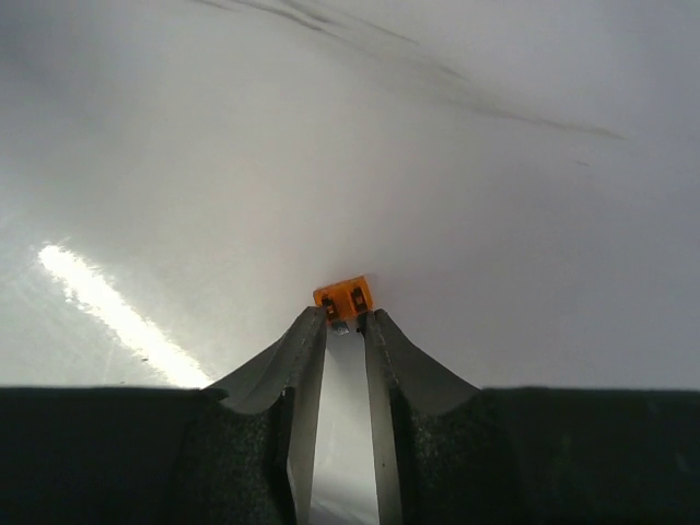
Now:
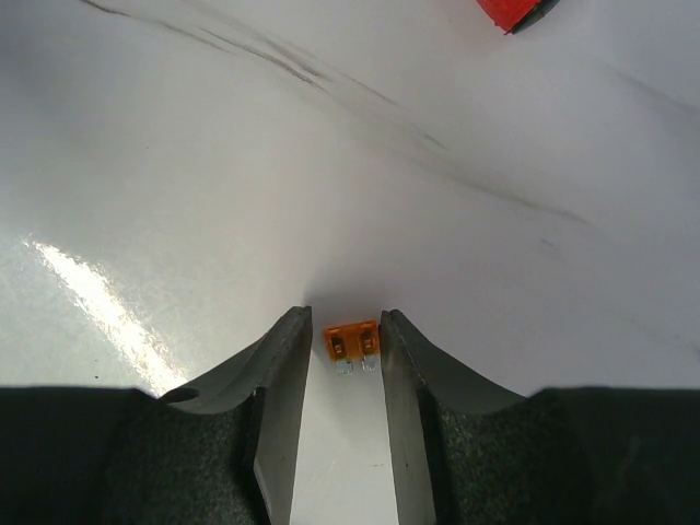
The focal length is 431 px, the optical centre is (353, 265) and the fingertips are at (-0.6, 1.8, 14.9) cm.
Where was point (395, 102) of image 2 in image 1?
[407, 38]
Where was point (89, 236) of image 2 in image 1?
[109, 228]
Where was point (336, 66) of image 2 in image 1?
[344, 9]
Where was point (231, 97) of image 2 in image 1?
[241, 59]
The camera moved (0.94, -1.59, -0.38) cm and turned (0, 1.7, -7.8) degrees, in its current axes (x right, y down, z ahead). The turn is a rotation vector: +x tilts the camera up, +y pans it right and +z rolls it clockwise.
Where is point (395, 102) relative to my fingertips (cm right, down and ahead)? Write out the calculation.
Match in image 1: (407, 38)
Lens distortion: small
Corrected for the turn = (407, 38) rotated by (0, -1.7, 7.8) degrees = (424, 47)
Disparity in y = 47 − 102 = -55 px
Pixels from centre = 47 − 265 = -218 px
Depth = (focal length × move down − pixels from centre × move ahead) ÷ disparity = (431 × (-1.59) − (-218) × (-0.38)) ÷ (-55) = (-685.29 − 82.84) ÷ (-55) = -768.13 ÷ (-55) = 14.0 cm
Right of the camera = (x − centre x) × depth ÷ focal length = (395 − 353) × 14.0 ÷ 431 = 1.4 cm
Down from the camera = (y − centre y) × depth ÷ focal length = (102 − 265) × 14.0 ÷ 431 = -5.3 cm
From the fingertips = (right, down, depth) − fingertips = (1.4, -5.3, 14.0) − (-0.6, 1.8, 14.9) = (2.0, -7.1, -0.9) cm
Between the fingers? no
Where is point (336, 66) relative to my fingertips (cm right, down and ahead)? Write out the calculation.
Match in image 1: (344, 9)
Lens distortion: small
Corrected for the turn = (344, 9) rotated by (0, -1.7, 7.8) degrees = (366, 9)
Disparity in y = 9 − 66 = -57 px
Pixels from centre = 9 − 265 = -256 px
Depth = (focal length × move down − pixels from centre × move ahead) ÷ disparity = (431 × (-1.59) − (-256) × (-0.38)) ÷ (-57) = (-685.29 − 97.28) ÷ (-57) = -782.57 ÷ (-57) = 13.7 cm
Right of the camera = (x − centre x) × depth ÷ focal length = (336 − 353) × 13.7 ÷ 431 = -0.5 cm
Down from the camera = (y − centre y) × depth ÷ focal length = (66 − 265) × 13.7 ÷ 431 = -6.3 cm
From the fingertips = (right, down, depth) − fingertips = (-0.5, -6.3, 13.7) − (-0.6, 1.8, 14.9) = (0.1, -8.1, -1.2) cm
Between the fingers? no
